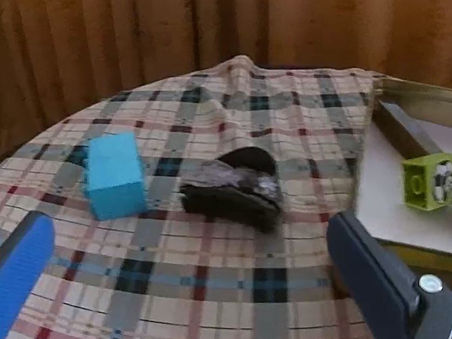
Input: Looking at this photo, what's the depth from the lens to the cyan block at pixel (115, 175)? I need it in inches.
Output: 8.8 inches.
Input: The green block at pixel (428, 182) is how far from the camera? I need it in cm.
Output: 16.9 centimetres.
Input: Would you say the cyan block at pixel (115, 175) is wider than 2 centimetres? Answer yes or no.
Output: Yes.
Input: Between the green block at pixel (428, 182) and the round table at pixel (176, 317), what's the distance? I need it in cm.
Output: 17.4 centimetres.
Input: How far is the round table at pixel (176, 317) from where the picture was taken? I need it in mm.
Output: 160 millimetres.
